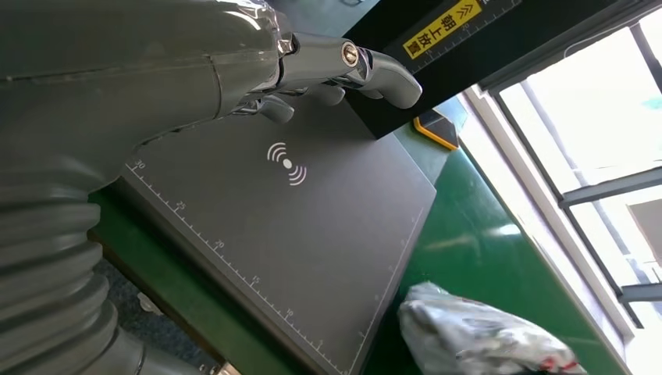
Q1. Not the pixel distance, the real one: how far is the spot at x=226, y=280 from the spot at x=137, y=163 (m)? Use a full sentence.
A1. The distance separating the spot at x=226, y=280 and the spot at x=137, y=163 is roughly 0.121 meters.

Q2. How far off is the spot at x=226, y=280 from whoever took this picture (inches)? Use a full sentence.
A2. The distance between the lens and the spot at x=226, y=280 is 11.4 inches.

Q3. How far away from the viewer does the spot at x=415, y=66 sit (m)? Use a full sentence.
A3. In this image, the depth of the spot at x=415, y=66 is roughly 0.413 meters.

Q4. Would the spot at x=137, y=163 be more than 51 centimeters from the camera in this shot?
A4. no

